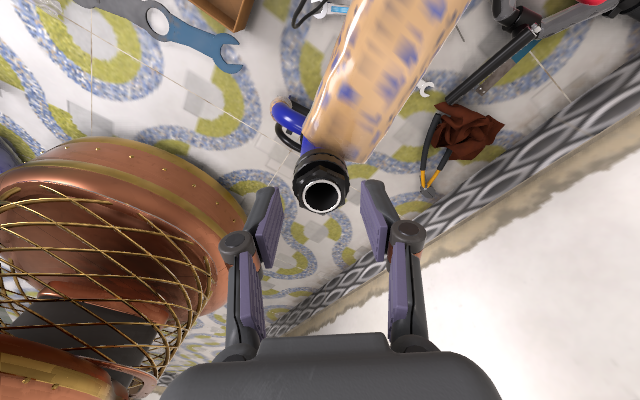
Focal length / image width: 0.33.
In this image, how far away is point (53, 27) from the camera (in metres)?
0.399

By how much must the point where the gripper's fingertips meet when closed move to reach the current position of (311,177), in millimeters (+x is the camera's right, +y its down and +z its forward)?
(-6, -21, 10)

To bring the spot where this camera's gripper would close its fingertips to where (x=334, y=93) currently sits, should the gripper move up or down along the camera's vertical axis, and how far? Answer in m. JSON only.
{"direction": "up", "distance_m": 0.079}

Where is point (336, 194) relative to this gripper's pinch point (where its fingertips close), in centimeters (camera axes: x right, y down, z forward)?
(1.1, -1.1, 2.4)

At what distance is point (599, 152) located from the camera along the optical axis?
376mm

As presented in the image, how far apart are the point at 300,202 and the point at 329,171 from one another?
1.15 inches

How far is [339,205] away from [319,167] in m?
0.031

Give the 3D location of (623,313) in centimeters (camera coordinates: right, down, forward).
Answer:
(37.8, 14.1, 28.5)

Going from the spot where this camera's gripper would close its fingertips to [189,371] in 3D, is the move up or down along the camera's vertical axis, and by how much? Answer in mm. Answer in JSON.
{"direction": "down", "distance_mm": 31}

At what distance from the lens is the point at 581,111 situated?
0.416 m

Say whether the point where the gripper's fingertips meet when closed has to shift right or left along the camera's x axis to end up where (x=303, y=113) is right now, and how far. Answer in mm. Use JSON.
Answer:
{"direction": "left", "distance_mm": 34}

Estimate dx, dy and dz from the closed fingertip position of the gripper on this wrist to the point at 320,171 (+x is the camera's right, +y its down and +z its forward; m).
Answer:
(0.000, -0.025, 0.009)

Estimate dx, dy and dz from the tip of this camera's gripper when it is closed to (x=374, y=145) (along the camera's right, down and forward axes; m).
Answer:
(0.042, -0.049, 0.042)

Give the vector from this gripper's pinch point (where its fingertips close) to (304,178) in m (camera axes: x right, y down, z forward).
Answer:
(-0.011, -0.021, 0.012)

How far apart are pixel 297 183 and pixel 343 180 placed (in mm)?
30

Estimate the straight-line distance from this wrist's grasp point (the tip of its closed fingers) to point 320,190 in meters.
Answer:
0.046

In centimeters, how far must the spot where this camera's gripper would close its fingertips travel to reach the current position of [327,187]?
4.9

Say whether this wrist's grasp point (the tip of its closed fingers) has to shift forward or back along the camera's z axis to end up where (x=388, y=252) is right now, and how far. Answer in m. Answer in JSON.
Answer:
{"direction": "back", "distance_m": 0.029}

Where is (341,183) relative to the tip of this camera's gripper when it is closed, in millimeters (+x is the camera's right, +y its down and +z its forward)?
(13, -18, 13)

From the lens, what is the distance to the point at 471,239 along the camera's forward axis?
0.493 m
